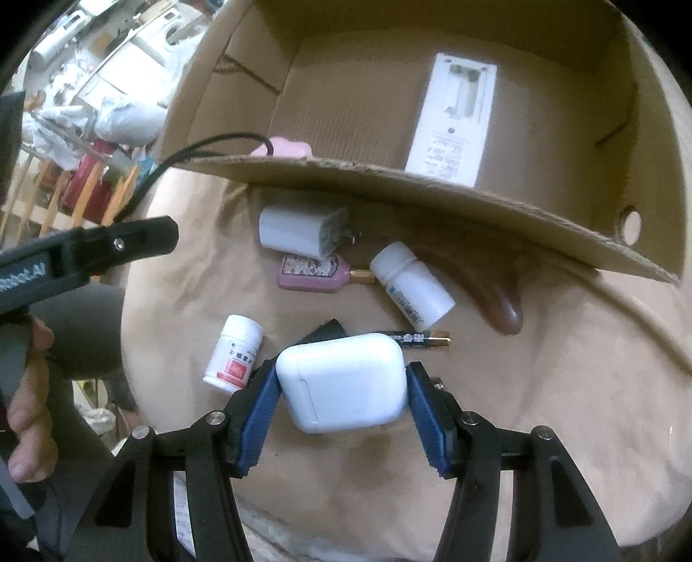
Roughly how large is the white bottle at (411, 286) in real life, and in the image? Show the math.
Real size ≈ 4.7 cm
Endpoints: (382, 250), (438, 319)
Apparent size = sqrt((438 - 382)^2 + (319 - 250)^2) = 89 px
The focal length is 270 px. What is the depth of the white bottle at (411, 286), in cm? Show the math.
Distance from the camera = focal length * real size / apparent size = 270 * 4.7 / 89 = 14.3 cm
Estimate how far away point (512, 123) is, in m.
0.13
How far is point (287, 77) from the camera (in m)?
0.18
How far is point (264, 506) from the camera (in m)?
0.15
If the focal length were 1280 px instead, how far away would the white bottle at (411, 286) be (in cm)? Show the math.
Distance from the camera = focal length * real size / apparent size = 1280 * 4.7 / 89 = 67.6 cm
